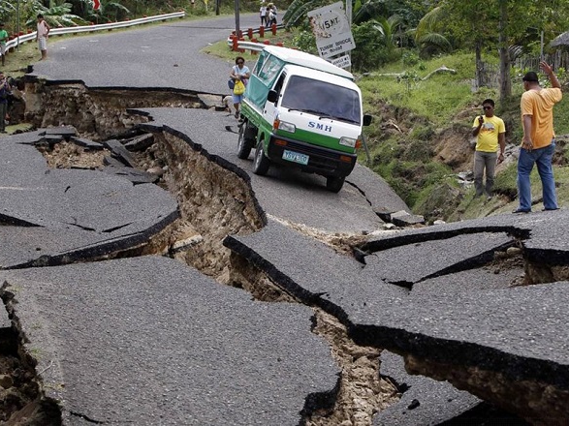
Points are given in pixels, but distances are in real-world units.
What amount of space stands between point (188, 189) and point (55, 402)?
1081cm

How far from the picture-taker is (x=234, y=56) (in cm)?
3301

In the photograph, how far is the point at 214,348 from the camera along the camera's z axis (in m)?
7.88

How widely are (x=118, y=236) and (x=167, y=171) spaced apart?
6161mm

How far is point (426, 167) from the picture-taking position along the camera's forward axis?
1899 cm

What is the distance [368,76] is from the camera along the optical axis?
28.9m

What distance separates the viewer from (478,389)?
18.9 ft

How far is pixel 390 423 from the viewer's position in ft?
22.8

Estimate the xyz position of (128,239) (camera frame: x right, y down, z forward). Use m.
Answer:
(-2.19, 0.37, 12.33)

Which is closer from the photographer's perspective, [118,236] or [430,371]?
[430,371]

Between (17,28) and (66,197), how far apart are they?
19.1m

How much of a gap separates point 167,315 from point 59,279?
184 centimetres

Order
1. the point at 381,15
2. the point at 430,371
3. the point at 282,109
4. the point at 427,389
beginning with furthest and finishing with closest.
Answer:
the point at 381,15 → the point at 282,109 → the point at 427,389 → the point at 430,371

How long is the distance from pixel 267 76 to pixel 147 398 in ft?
36.2

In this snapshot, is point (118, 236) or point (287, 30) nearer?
point (118, 236)

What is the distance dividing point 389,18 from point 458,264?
2650cm

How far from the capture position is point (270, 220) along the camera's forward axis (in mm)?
12838

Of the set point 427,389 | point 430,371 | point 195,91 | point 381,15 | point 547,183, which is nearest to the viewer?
point 430,371

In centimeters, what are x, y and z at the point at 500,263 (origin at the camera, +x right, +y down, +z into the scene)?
(251, 59, 1016)

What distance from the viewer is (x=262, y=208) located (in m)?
13.6

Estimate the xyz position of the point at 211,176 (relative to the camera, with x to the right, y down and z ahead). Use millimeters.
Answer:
(-1365, -683, 16495)

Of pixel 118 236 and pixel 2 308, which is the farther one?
pixel 118 236

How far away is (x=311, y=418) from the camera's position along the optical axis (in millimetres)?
6928
